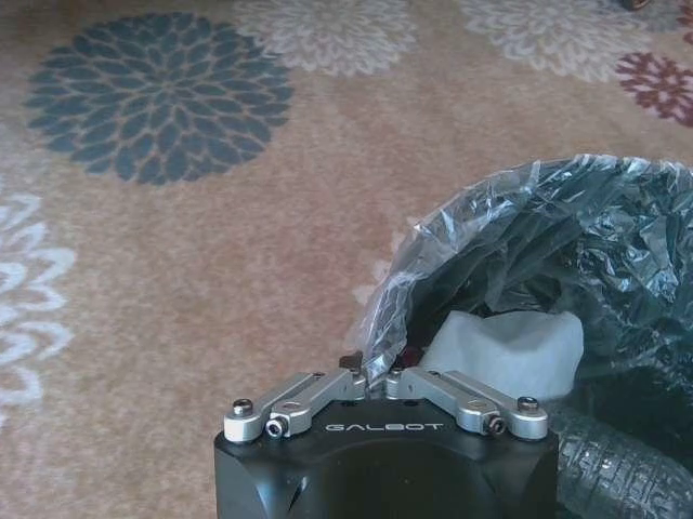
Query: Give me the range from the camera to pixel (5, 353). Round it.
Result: 0.43 meters
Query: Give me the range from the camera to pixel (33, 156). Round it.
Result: 0.55 meters
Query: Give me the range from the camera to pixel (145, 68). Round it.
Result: 0.65 meters
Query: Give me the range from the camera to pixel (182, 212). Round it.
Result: 0.54 meters
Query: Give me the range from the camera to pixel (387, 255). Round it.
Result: 0.56 meters
